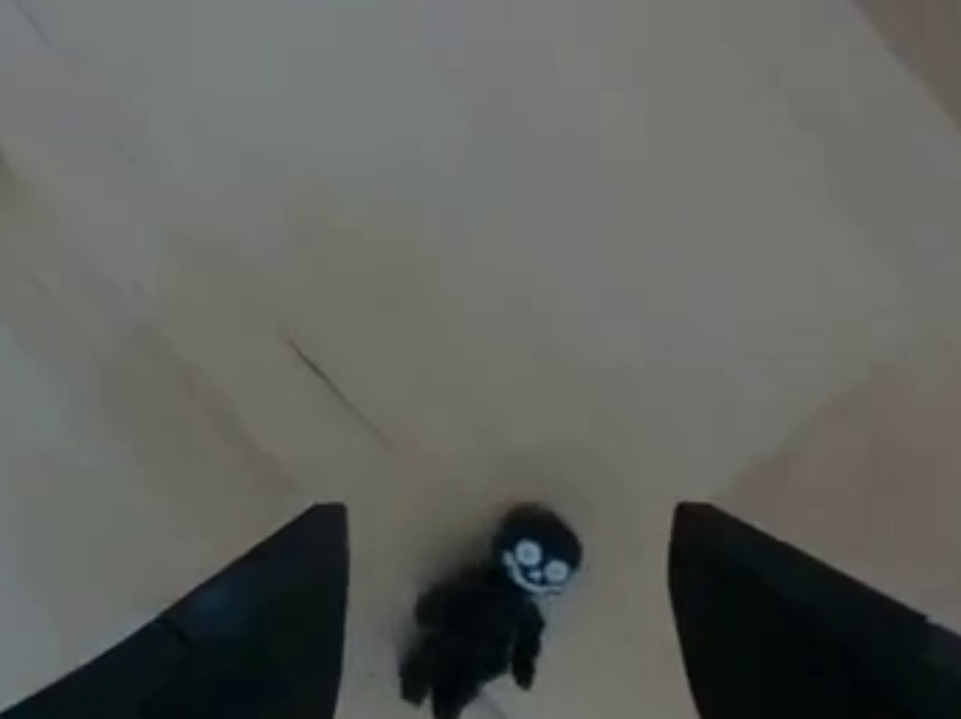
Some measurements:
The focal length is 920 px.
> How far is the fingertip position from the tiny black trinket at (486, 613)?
Looks like 3.1 cm.
